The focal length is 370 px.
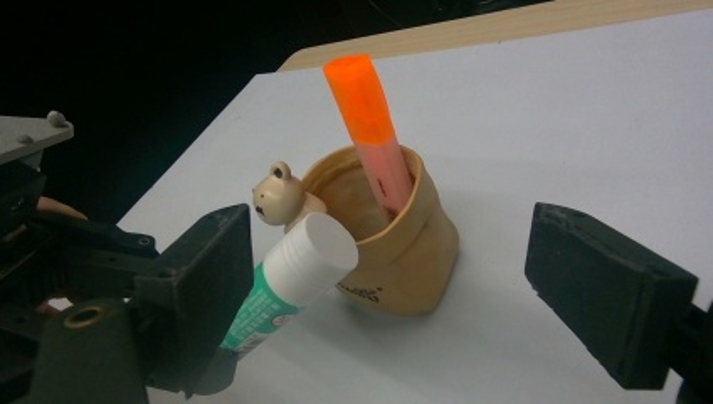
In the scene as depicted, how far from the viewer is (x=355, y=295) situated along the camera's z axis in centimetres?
19.7

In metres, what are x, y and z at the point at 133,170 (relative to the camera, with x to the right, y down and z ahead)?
(-0.632, -0.086, 1.034)

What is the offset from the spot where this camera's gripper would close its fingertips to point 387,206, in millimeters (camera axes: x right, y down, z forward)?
(8, -4, 88)

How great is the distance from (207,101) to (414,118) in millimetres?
1039

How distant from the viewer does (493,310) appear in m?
0.190

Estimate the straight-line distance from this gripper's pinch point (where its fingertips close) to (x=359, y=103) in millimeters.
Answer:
71

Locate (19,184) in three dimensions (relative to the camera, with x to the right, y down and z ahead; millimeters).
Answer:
(-125, -6, 135)

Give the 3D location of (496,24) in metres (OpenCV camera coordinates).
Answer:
(0.155, -0.194, 0.399)

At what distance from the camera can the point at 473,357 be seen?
0.180 m

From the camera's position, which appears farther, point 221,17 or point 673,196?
point 221,17

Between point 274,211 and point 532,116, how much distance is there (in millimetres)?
200

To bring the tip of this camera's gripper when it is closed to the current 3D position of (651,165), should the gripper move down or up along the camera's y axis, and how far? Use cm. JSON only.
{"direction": "up", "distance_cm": 2.6}

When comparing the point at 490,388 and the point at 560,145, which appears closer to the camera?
the point at 490,388

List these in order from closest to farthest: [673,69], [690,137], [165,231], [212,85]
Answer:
[690,137], [673,69], [165,231], [212,85]

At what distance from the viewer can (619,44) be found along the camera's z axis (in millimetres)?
267

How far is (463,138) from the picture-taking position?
0.281m

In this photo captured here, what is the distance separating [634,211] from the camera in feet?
0.618

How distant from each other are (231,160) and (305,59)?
0.788 feet

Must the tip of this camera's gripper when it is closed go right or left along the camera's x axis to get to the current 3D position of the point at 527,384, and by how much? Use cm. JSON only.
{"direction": "right", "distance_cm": 6.8}

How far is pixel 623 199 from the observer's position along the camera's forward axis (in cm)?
19.5

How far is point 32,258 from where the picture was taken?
0.496 feet

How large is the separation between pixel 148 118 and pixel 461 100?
102.0 centimetres

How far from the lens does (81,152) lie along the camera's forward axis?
3.059ft

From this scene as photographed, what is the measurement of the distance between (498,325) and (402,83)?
0.869 feet

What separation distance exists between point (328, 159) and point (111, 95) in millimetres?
1025

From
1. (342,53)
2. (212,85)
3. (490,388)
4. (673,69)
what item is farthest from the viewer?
(212,85)

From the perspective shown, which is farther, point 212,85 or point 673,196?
point 212,85
